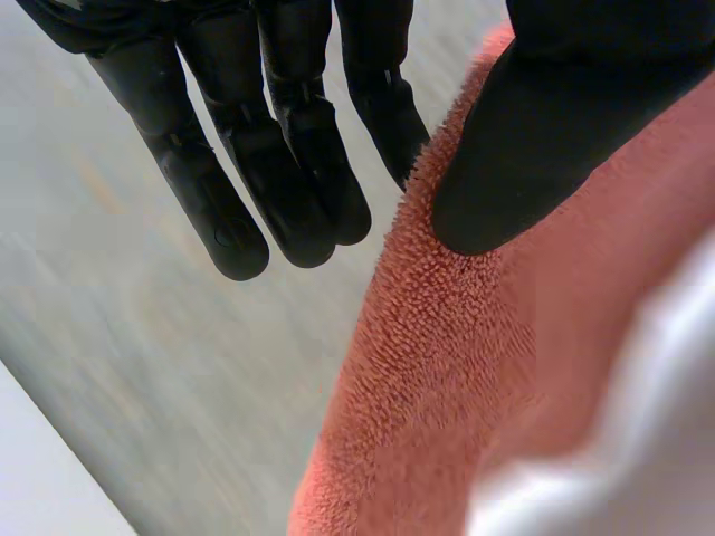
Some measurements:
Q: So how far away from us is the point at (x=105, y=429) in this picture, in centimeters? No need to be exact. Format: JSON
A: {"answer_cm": 54}
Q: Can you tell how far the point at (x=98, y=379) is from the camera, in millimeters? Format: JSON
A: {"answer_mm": 542}
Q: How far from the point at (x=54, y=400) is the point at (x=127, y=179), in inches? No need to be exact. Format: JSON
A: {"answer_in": 12}
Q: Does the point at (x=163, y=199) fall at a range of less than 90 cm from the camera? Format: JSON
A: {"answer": true}
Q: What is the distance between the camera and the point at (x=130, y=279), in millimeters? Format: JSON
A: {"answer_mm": 558}
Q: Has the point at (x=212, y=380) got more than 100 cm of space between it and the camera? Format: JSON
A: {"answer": false}
